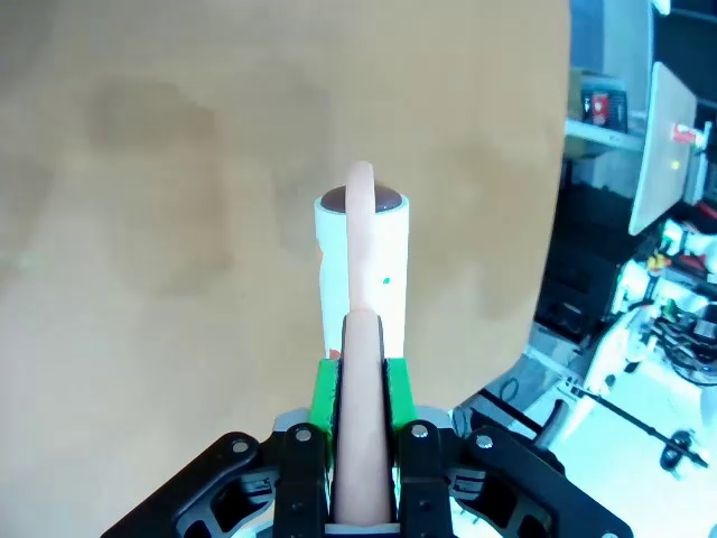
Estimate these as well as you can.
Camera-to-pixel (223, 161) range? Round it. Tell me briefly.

Looks like 24cm.

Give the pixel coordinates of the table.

(169, 224)

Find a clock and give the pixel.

The camera can't see the clock from here.

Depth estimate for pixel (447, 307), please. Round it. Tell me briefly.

Close to 45cm.

